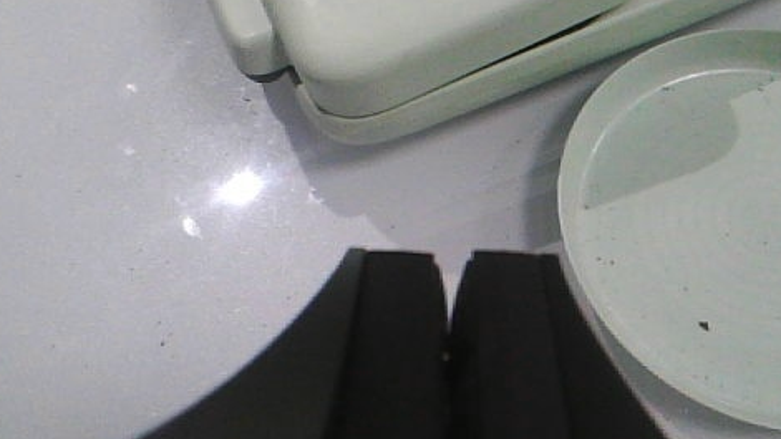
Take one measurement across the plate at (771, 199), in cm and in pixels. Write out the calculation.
True size ≈ 18.2 cm
Opposite edges: (771, 32), (771, 426)
Size in the image = 426 - 32 = 394 px
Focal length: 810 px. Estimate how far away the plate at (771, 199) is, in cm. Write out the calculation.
Distance = focal length * true size / size in the image = 810 * 18.2 / 394 = 37.4 cm
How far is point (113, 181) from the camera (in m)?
0.40
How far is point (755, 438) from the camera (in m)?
0.33
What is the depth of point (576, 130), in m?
0.38
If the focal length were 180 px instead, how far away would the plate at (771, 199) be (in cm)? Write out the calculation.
Distance = focal length * true size / size in the image = 180 * 18.2 / 394 = 8.3 cm
